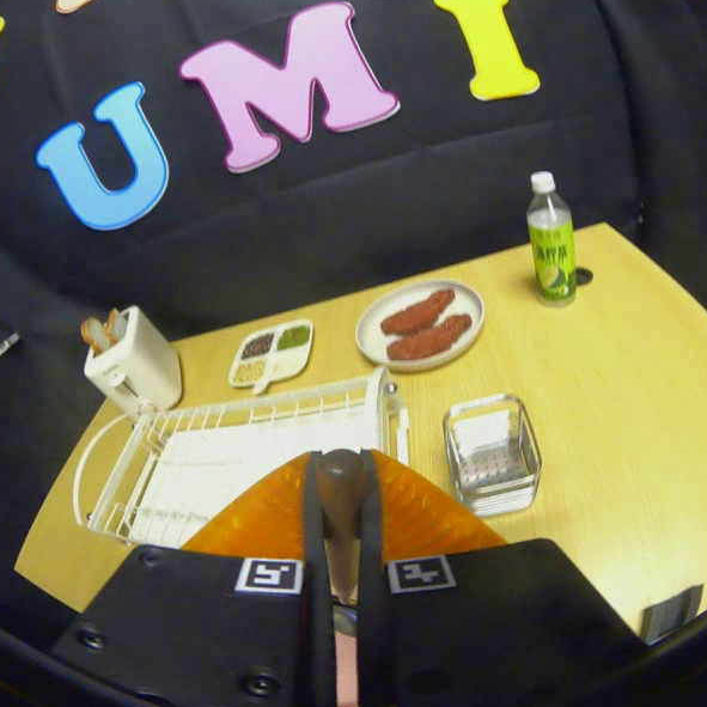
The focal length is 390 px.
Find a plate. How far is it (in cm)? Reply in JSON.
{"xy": [407, 296], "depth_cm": 64.7}
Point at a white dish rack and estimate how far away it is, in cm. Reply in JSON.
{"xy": [199, 453], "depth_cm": 50.2}
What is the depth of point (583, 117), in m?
0.641
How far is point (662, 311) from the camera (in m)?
0.393
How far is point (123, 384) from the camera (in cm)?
58.5
